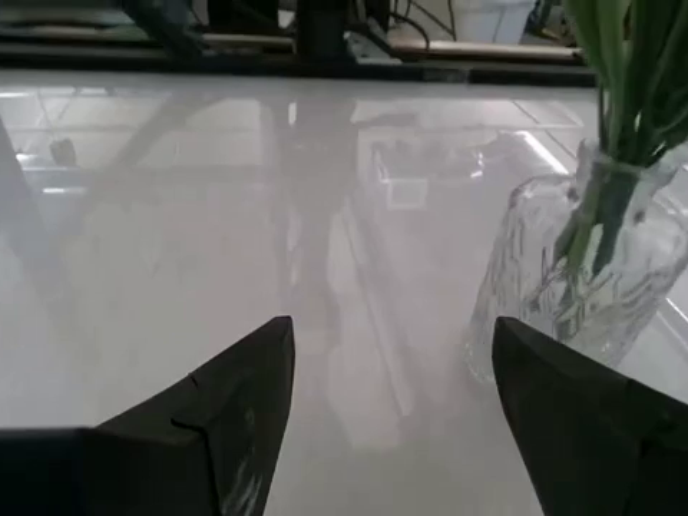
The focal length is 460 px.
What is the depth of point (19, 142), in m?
0.342
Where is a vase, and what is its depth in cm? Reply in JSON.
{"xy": [591, 257], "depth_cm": 14.9}
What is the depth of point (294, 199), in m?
0.313
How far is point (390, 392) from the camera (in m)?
0.201
